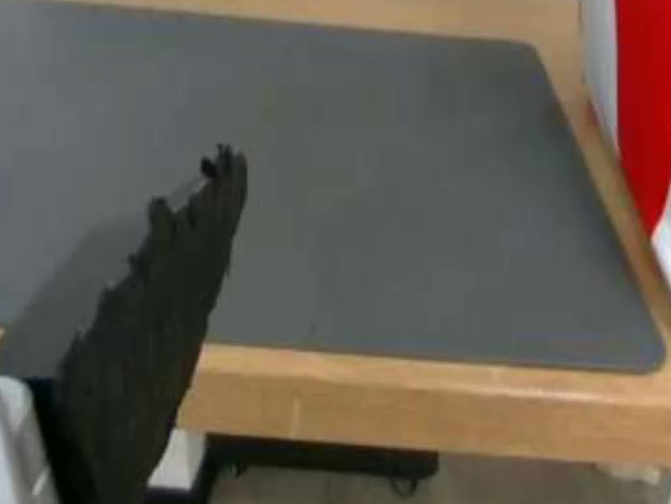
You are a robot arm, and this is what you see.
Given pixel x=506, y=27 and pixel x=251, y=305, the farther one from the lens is pixel x=506, y=27.
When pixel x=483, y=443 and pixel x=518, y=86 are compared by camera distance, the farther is pixel x=518, y=86.
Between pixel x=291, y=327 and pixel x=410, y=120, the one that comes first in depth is pixel x=291, y=327.
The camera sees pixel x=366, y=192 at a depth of 33.3 cm.
